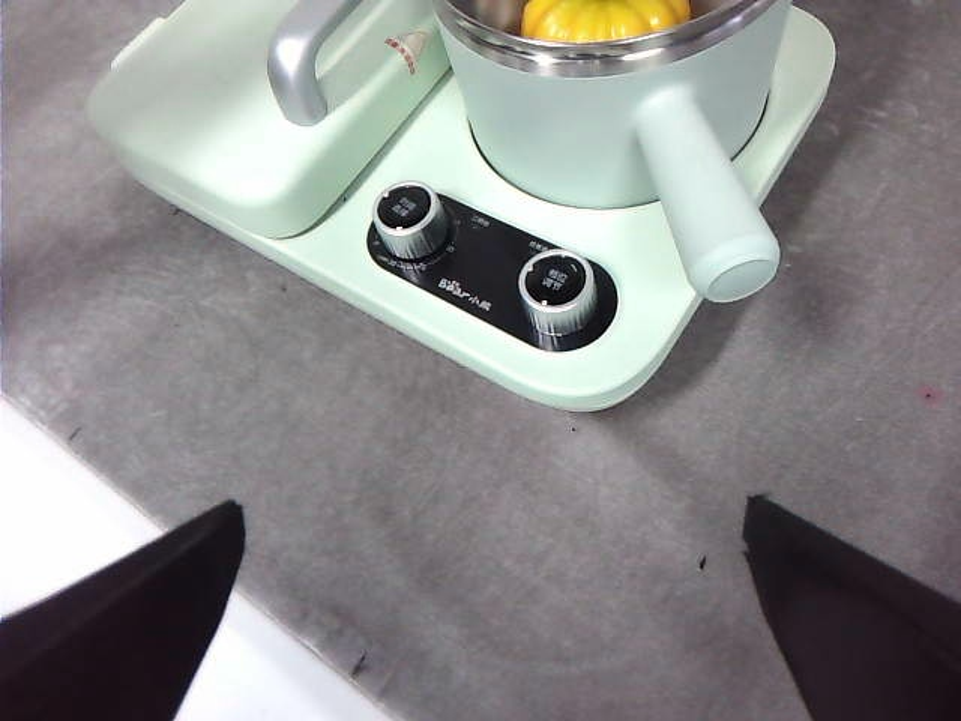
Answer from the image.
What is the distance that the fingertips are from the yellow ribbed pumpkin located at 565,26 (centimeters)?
26.9 centimeters.
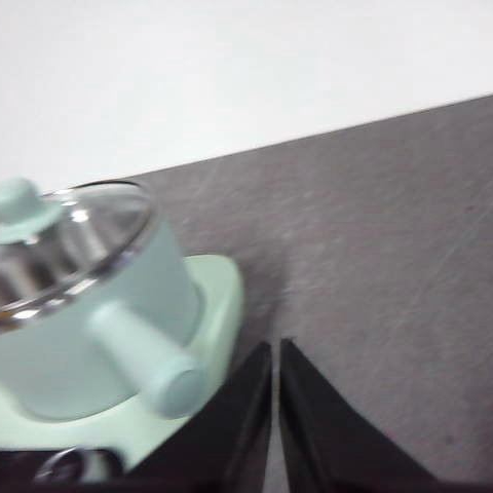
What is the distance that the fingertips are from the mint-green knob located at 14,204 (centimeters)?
23.5 centimeters.
